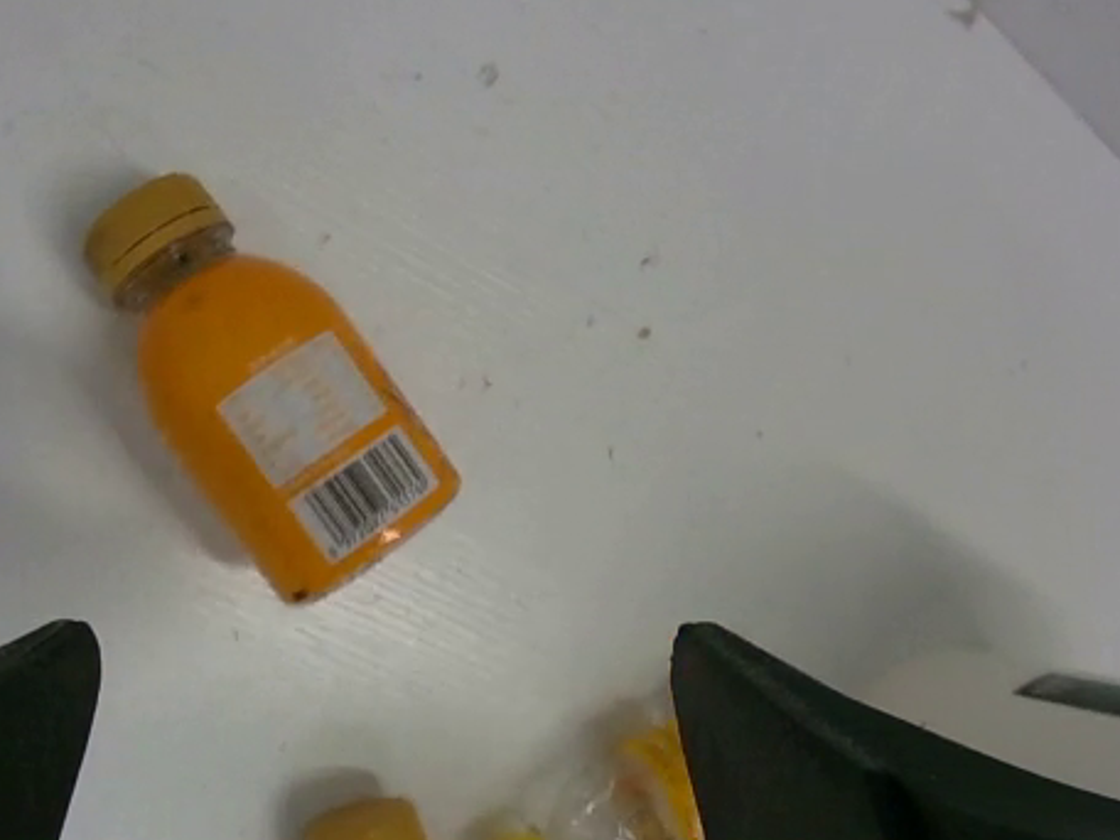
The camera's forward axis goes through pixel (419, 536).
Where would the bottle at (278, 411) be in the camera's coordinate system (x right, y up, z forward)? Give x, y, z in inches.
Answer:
(-1.4, 1.3, 9.8)
